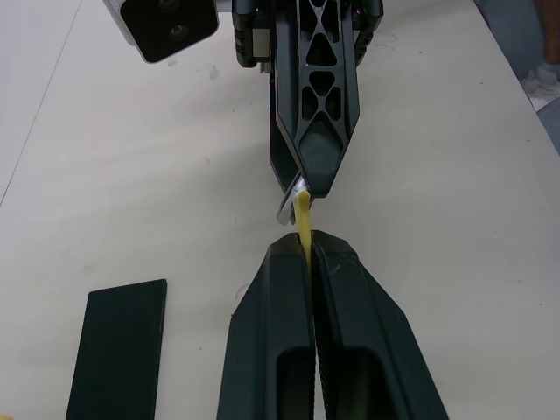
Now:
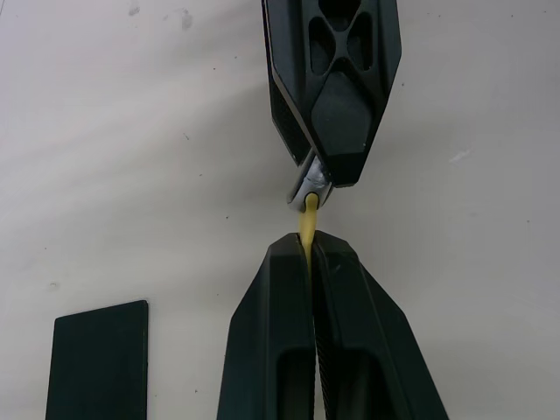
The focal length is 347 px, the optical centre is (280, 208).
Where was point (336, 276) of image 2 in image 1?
on the gripper
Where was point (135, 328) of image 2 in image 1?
[155, 300]
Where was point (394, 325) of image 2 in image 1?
on the gripper
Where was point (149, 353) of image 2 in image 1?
[164, 320]
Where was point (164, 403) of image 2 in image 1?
[174, 357]
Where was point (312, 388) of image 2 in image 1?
on the gripper
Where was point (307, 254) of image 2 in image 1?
on the gripper
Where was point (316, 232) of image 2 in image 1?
on the gripper
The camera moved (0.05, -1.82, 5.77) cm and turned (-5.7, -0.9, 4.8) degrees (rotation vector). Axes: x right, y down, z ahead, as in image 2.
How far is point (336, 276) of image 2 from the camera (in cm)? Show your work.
Same point in image 1: it moves with the camera, so can't triangulate
Depth: about 7.2 cm
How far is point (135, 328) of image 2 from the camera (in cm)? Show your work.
Same point in image 1: (155, 300)
Lens distortion: small
Without the rotation = (155, 300) rotated by (5.7, 0.9, -4.8) degrees = (170, 273)
Parallax in y = 273 - 328 = -55 px
Pixels from centre = 273 - 208 = 65 px
Depth = (focal length * move down - pixels from centre * move ahead) / parallax = (347 * (-1.82) - 65 * 5.77) / (-55) = (-631.54 - 375.05) / (-55) = -1006.59 / (-55) = 18.3 cm
